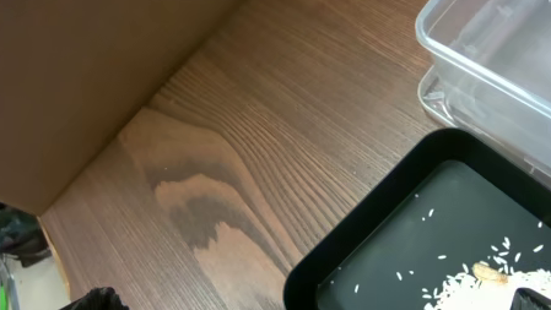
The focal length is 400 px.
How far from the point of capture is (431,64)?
1.182 ft

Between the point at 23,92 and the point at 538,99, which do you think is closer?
the point at 538,99

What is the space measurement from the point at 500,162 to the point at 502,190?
3.2 cm

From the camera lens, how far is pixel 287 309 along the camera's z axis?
0.287 meters

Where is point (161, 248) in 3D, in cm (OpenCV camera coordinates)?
(-11.7, 9.7, 42.2)

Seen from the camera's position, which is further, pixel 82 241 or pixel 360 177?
pixel 82 241

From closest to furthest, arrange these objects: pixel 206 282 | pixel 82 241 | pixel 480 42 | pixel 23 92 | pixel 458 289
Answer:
pixel 458 289 → pixel 480 42 → pixel 206 282 → pixel 23 92 → pixel 82 241

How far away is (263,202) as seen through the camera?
0.385 metres

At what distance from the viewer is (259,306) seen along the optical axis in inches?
13.55

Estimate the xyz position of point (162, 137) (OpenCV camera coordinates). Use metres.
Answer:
(-0.132, -0.020, 0.488)

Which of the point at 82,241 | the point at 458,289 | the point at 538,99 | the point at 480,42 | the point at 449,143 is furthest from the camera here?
the point at 82,241

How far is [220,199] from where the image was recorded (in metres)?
0.410

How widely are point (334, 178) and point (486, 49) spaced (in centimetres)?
17.4

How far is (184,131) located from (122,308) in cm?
38.8

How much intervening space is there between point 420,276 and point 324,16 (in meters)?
0.298

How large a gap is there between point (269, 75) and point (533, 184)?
0.289m

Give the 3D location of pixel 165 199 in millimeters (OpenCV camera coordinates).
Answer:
(-119, 48, 447)

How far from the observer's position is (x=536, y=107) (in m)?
0.207

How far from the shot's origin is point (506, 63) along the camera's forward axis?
324mm

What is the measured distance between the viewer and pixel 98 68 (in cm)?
47.7

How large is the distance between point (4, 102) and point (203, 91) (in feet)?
0.659

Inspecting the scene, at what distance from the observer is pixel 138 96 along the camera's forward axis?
1.703 feet
